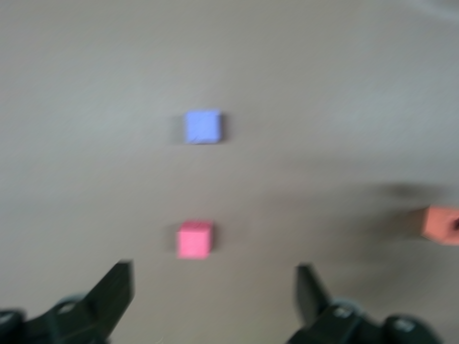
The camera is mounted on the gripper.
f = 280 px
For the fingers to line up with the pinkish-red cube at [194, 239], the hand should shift 6.6 centimeters to the left.
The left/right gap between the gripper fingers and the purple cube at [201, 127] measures 4.8 centimeters to the left.
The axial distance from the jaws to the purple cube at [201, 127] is 38.2 centimeters.
